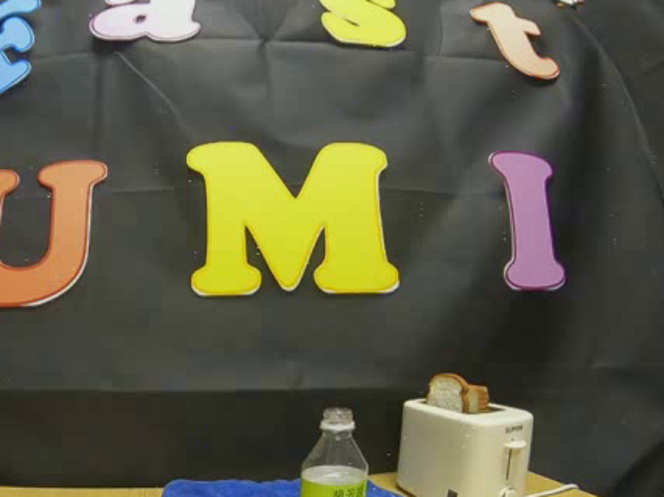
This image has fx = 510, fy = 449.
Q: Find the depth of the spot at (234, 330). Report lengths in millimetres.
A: Depth: 715 mm.
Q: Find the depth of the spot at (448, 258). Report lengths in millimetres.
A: Depth: 828 mm.
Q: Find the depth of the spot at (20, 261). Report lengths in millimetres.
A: Depth: 673 mm.
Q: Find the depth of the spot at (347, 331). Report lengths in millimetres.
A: Depth: 757 mm.
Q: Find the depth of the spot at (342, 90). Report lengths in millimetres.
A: Depth: 898 mm.
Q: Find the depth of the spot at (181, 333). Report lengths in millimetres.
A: Depth: 694 mm.
